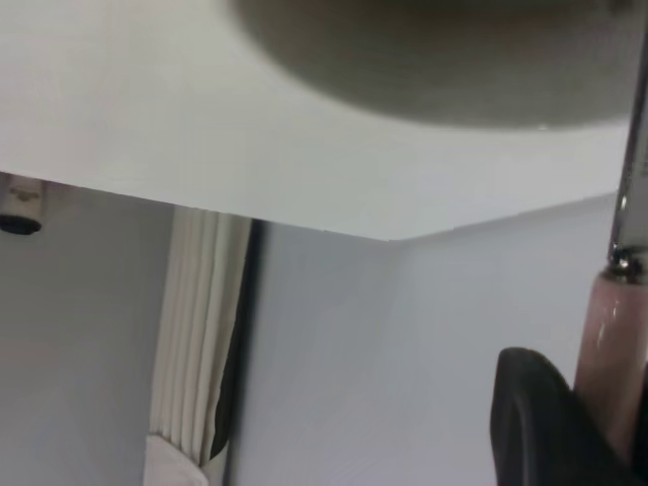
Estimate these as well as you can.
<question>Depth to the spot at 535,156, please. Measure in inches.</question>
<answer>14 inches</answer>
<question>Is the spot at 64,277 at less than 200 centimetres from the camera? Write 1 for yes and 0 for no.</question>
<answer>1</answer>
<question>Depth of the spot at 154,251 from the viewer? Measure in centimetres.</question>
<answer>130 centimetres</answer>
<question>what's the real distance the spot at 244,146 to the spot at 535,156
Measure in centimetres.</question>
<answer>17 centimetres</answer>
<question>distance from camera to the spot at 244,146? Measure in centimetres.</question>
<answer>38 centimetres</answer>
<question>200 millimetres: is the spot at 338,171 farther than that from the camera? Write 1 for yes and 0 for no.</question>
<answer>1</answer>
